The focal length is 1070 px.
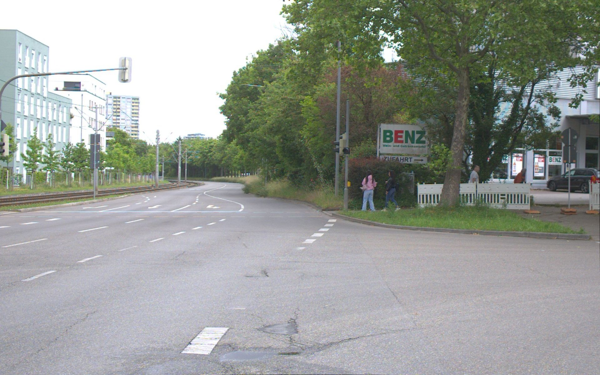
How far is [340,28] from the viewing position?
107ft

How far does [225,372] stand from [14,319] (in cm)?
375

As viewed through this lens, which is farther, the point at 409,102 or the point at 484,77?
the point at 409,102

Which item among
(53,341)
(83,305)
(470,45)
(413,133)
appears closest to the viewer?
(53,341)

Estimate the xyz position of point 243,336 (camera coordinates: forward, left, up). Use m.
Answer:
(9.96, 0.51, -1.41)

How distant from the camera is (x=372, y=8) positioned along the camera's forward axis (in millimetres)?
35817

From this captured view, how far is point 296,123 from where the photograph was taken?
5983 cm

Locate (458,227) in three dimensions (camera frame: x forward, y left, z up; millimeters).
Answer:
(29734, -4469, -1214)

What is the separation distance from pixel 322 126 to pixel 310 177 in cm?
1796

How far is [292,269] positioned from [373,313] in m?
5.66

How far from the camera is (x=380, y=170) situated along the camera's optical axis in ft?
134

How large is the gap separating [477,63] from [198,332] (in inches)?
1109

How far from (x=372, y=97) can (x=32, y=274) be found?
35096mm

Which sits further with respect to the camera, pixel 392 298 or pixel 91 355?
pixel 392 298

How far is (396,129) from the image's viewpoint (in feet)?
149

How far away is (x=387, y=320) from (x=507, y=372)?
2973mm

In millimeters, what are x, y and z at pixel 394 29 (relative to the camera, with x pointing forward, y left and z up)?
(38256, -3448, 5467)

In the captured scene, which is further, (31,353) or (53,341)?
(53,341)

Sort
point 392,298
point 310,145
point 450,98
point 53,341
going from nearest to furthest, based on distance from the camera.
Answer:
point 53,341, point 392,298, point 450,98, point 310,145

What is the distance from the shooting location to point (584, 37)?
124 ft

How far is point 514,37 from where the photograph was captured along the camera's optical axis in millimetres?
34528

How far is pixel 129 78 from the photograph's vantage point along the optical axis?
43.4 metres

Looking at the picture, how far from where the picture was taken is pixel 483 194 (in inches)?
1544
